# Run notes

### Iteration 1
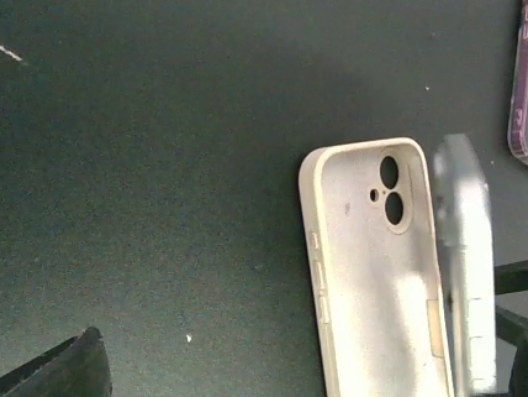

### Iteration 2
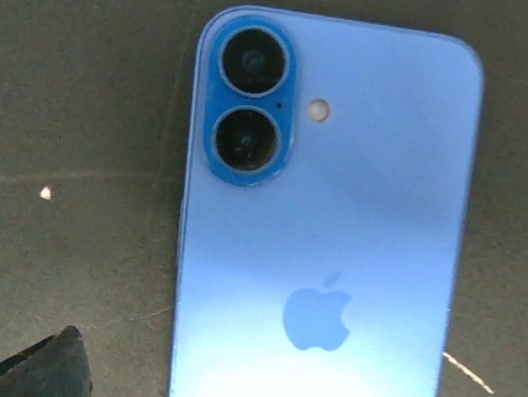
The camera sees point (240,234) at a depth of 0.12 metres.
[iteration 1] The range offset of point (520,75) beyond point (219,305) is 0.14 metres.
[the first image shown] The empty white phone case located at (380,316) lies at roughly 0.22 metres from the camera.
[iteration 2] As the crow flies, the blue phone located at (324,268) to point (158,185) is 0.05 metres.
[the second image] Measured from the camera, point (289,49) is 0.11 metres away.
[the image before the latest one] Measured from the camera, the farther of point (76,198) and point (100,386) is point (76,198).
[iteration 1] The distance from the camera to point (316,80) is 0.20 metres.
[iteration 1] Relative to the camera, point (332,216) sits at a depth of 0.21 metres.
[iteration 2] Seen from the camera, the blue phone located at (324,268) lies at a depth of 0.12 metres.
